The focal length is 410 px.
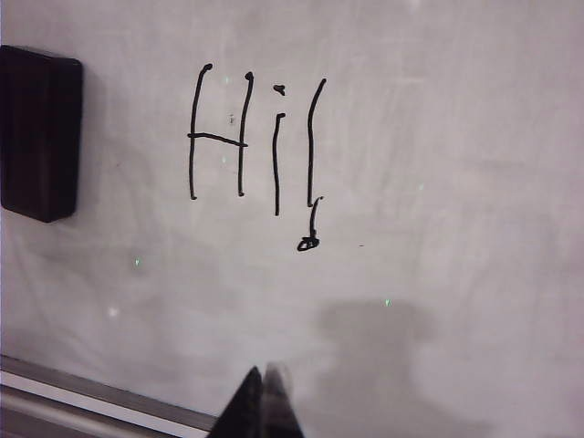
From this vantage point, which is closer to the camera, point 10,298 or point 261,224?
point 261,224

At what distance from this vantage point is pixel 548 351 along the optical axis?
0.287 m

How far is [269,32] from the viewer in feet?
0.877

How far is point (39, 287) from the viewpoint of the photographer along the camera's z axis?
1.245 feet

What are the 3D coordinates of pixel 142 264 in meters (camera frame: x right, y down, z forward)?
(-0.128, 0.038, 0.344)

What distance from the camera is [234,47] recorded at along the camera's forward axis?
27.5 centimetres

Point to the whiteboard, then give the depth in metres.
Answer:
(456,137), 0.261 metres

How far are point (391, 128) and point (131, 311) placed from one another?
26.5cm

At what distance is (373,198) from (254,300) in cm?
12.6

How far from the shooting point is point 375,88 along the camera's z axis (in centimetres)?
26.3

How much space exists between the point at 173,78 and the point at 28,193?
0.473ft

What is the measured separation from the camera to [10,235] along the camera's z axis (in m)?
0.368

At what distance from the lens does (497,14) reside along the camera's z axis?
0.238 metres

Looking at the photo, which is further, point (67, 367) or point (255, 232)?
point (67, 367)

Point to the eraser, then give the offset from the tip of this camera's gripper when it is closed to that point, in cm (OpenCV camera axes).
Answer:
(38, 132), offset (-17.5, -9.8, 20.2)

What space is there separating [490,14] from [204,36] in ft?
0.578

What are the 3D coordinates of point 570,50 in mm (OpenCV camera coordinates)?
(154, -94, 234)

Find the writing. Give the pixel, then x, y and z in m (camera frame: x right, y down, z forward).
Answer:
[242, 144], at (-0.039, -0.052, 0.294)

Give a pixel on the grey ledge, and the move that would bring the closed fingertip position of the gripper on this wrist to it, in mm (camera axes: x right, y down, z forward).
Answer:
[91, 401], offset (-188, 140, 304)

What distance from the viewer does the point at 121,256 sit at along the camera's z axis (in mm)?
347
